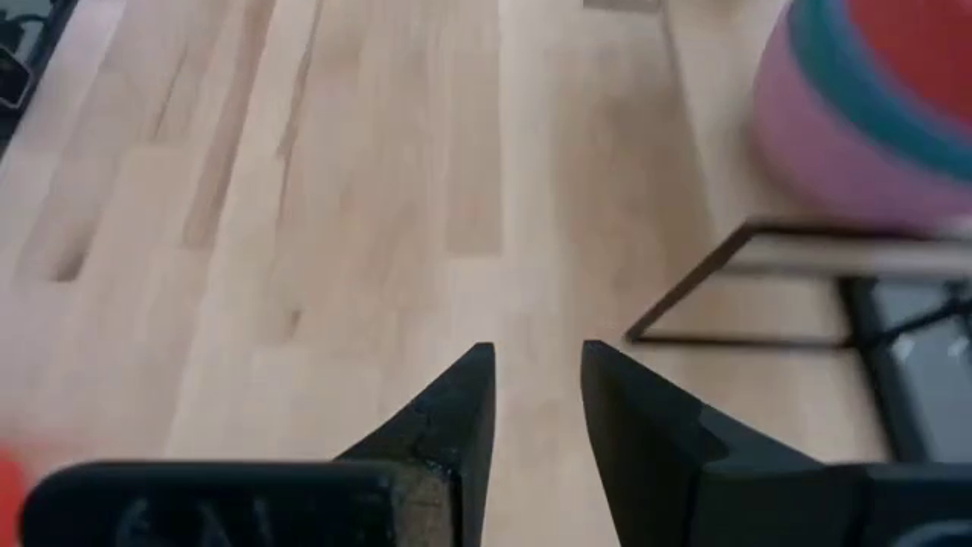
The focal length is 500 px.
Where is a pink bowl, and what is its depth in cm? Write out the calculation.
Location: (866, 184)
Opposite edges: (758, 73), (922, 226)
Span in pixels = sqrt((922 - 758)^2 + (226 - 73)^2) = 224 px
Real span ≈ 10.8 cm
Depth = focal length * real span / span in pixels = 500 * 10.8 / 224 = 24.1 cm
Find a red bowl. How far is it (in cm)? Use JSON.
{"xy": [916, 31], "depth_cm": 17.5}
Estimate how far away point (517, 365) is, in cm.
38.0
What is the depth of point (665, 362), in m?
0.391
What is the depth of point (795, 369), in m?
0.398
